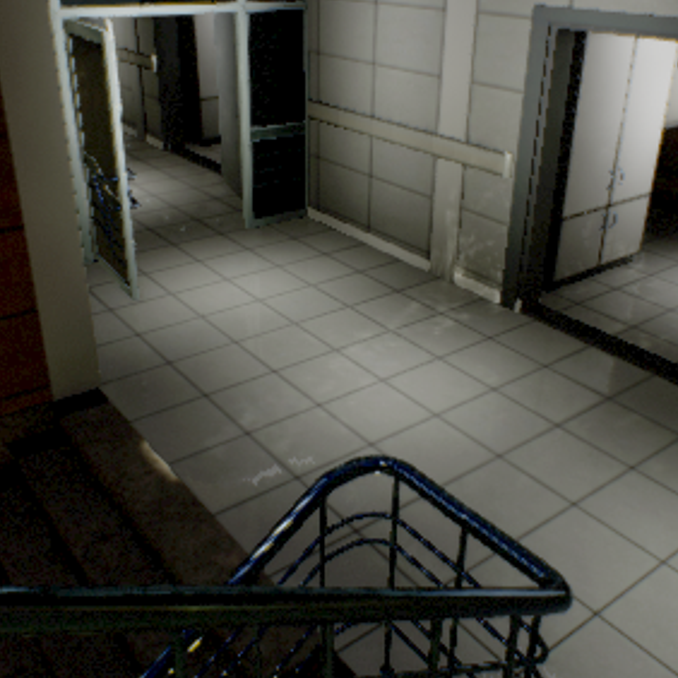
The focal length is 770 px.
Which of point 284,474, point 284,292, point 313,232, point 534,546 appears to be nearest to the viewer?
point 534,546

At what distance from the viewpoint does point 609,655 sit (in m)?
3.10

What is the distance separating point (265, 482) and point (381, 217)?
3.50 meters

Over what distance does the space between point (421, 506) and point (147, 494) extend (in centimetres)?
138

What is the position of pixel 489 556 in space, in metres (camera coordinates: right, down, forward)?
(0.69, 0.99, 3.58)

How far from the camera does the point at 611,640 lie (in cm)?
316

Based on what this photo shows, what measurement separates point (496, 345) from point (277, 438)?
1.85 m

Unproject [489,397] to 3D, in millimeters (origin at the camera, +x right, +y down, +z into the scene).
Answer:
(937, 355, 4786)

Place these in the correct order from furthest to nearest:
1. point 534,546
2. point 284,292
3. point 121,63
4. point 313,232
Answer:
point 121,63
point 313,232
point 284,292
point 534,546

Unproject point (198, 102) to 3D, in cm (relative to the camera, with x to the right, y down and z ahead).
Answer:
(-186, -315, 1008)

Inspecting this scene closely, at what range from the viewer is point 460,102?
5725 millimetres

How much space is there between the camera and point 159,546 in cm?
362

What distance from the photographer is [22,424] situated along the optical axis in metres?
4.63

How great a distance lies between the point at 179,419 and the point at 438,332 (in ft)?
6.60

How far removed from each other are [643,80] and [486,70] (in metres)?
1.35

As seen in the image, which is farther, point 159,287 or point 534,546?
point 159,287

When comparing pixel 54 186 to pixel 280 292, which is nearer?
pixel 54 186

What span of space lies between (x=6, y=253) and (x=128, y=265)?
5.41 ft

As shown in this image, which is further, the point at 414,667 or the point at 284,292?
the point at 284,292

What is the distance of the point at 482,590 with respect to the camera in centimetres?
175

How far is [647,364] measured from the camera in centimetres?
513

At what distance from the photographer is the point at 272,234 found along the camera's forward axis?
7345mm

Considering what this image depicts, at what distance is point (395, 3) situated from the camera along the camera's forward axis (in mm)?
6010
